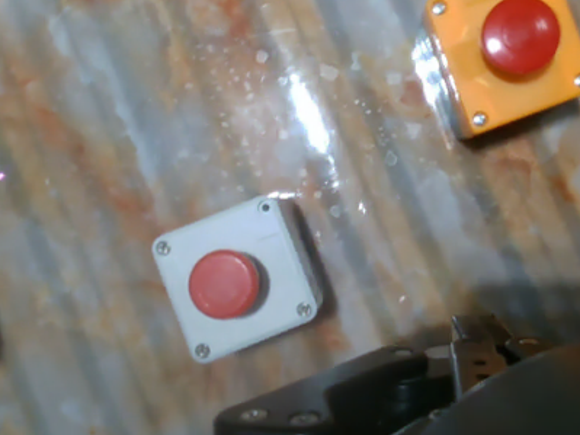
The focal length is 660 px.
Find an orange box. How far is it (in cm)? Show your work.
Location: (494, 96)
Endpoints: (443, 70), (573, 21)
Span in pixels = √((573 − 443)² + (70 − 21)²) = 139 px
Physical span ≈ 7.4 cm
Depth = focal length × physical span ÷ span in pixels = 660 × 7.4 ÷ 139 = 35.1 cm
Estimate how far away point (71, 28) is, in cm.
42.4
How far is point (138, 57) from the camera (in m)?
0.423
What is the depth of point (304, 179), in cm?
42.1
